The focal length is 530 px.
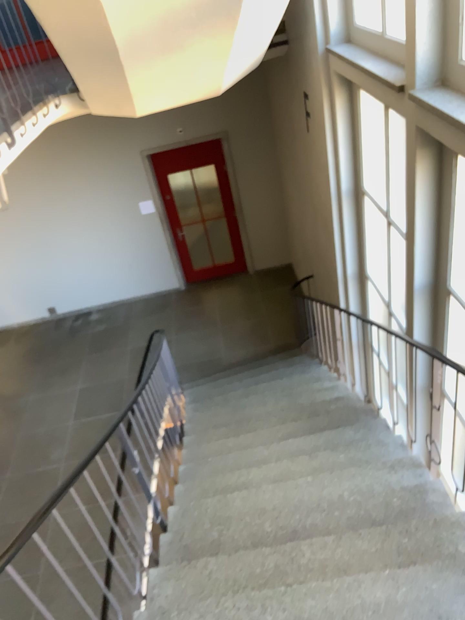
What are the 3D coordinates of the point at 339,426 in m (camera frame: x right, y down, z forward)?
(0.83, 0.95, 4.06)

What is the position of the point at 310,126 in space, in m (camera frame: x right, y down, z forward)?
(0.73, -1.65, 4.89)

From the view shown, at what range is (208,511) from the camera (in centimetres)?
317

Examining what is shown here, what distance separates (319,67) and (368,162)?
2.81 feet

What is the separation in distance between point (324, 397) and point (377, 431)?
1006 millimetres

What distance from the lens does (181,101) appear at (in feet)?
14.8

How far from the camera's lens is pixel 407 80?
2658mm

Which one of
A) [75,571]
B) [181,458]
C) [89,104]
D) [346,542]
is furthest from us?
[89,104]

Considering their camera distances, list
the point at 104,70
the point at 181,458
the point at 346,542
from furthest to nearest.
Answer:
the point at 181,458, the point at 104,70, the point at 346,542

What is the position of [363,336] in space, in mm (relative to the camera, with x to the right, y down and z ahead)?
(1132, 286, 4508)

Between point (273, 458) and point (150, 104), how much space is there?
3.04 m

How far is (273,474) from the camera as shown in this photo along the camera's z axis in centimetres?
348

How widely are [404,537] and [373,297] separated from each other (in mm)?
2428

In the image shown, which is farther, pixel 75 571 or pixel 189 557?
pixel 189 557

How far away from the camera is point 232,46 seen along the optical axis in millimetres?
3721

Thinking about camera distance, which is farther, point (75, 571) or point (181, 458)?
point (181, 458)

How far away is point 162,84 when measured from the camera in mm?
4047

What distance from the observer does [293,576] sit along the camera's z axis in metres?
2.39

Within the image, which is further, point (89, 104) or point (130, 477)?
point (89, 104)

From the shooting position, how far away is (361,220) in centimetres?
470

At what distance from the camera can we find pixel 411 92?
264cm

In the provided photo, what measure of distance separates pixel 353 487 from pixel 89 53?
10.3ft

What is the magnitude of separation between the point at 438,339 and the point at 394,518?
3.92 ft
